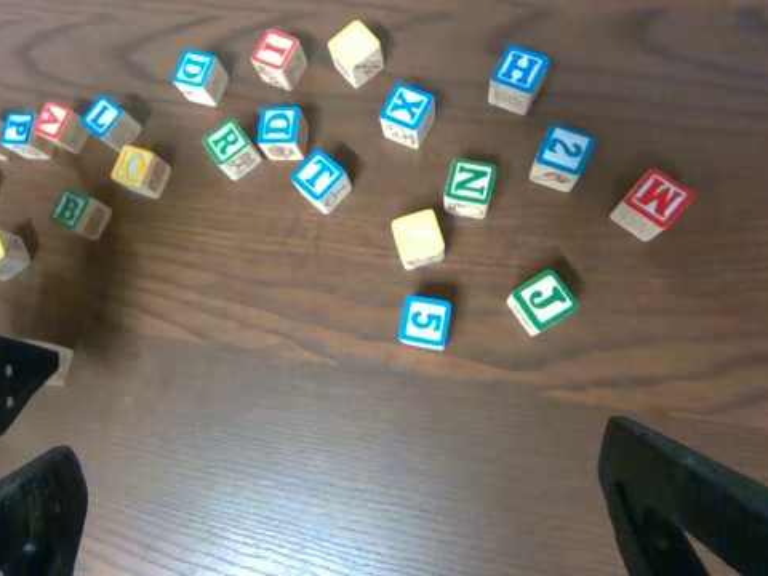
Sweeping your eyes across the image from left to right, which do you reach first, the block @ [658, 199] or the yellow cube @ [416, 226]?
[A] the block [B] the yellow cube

B

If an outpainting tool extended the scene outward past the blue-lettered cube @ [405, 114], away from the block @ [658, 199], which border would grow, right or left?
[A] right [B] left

B

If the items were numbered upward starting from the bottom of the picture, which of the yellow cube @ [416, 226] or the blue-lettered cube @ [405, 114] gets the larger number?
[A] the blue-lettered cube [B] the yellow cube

A

